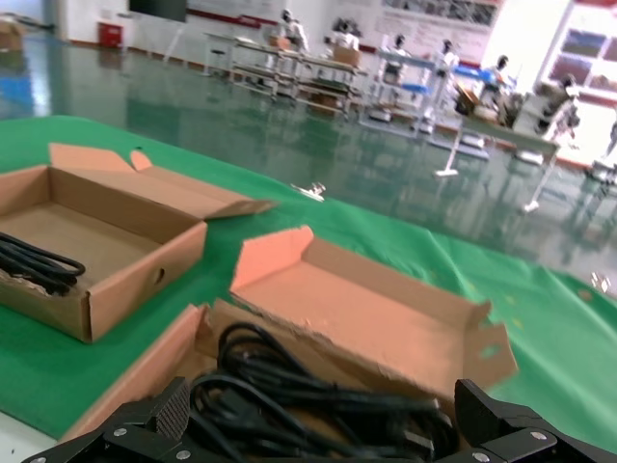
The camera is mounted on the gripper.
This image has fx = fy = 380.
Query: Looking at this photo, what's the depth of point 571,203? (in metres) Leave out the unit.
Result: 3.09
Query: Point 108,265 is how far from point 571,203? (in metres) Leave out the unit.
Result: 3.58
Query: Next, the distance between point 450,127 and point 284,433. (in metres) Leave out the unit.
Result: 4.15
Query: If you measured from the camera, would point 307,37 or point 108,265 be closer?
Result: point 108,265
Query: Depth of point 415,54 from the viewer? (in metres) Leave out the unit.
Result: 3.88
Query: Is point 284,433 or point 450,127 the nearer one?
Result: point 284,433
